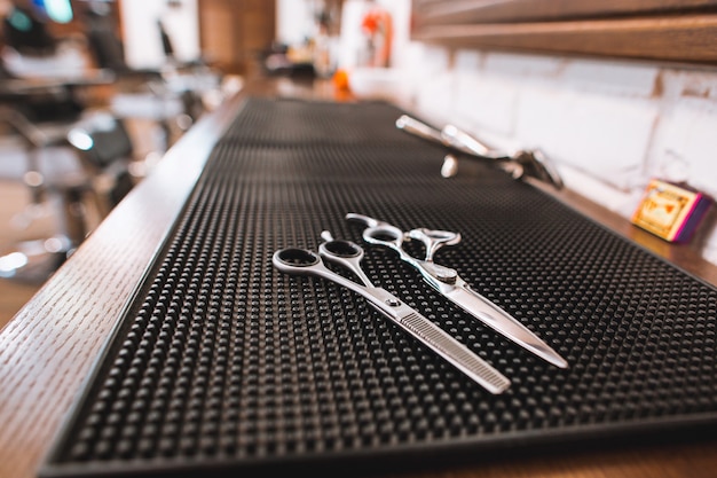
Question: Along the viewing direction, how far away is the scissor handle seen at (434, 240)?
a) 401 mm b) 608 mm c) 264 mm
Answer: a)

Question: Does the width of the yellow box seen at (670, 210) exceed 80 mm?
a) No b) Yes
Answer: a)

Question: Is the pair of scissors seen at (388, 305) nearer to the camera than the yellow box seen at (670, 210), or the other way round?
a) the yellow box b) the pair of scissors
Answer: b)

Question: I'm curious how wide the stainless steel blade seen at (502, 322) is.
Answer: 10 mm

Question: what depth is the scissor blade seen at (439, 342) at
a) 280 mm b) 96 mm c) 164 mm
Answer: a)

Question: Not the length, the width: how wide is the scissor blade seen at (439, 342)?
Answer: 10 mm

Question: What's the range from the camera to the stainless steel blade seen at (502, 322)?
a) 145 mm b) 301 mm c) 101 mm d) 209 mm
Answer: b)

